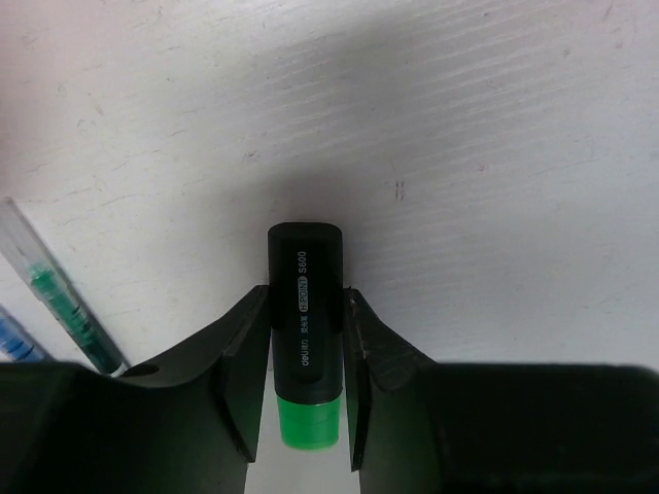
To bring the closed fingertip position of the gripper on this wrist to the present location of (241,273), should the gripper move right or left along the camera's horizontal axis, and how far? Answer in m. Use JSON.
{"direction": "left", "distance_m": 0.025}

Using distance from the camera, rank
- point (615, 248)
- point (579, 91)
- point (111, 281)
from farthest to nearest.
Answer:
point (111, 281) → point (615, 248) → point (579, 91)

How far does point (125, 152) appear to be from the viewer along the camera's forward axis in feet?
0.427

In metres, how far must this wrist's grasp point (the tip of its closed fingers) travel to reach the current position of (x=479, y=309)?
0.066

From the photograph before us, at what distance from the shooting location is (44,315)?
0.564ft

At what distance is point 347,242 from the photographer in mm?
142

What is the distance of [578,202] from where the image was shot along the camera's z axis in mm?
128

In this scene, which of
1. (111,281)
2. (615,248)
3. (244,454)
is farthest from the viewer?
(111,281)

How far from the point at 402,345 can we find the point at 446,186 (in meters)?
0.060

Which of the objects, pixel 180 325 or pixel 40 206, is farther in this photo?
pixel 180 325

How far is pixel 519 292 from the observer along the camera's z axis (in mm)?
148

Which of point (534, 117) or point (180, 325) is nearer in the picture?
point (534, 117)

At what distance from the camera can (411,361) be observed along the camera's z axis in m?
0.080

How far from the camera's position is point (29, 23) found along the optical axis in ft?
0.367

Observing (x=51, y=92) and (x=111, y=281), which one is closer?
(x=51, y=92)

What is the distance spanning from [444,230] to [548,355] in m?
0.076

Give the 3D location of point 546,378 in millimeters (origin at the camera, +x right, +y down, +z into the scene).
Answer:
(18, 10, 33)

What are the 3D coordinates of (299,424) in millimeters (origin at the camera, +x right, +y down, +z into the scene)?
(-8, 65, 150)

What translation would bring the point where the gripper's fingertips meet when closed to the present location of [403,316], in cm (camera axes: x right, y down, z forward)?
(3.7, 0.9, 0.8)

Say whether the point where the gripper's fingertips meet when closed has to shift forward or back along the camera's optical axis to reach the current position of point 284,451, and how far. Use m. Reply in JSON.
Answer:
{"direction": "forward", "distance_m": 0.063}

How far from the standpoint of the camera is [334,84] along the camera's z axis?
0.115 metres

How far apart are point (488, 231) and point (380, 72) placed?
6.3cm

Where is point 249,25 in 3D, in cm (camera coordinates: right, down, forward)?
(-1.9, -6.1, 10.8)

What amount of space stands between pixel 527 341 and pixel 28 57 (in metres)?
0.196

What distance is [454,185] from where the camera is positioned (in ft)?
0.421

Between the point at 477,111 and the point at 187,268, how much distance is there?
0.370 ft

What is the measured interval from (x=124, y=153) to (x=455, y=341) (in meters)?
0.140
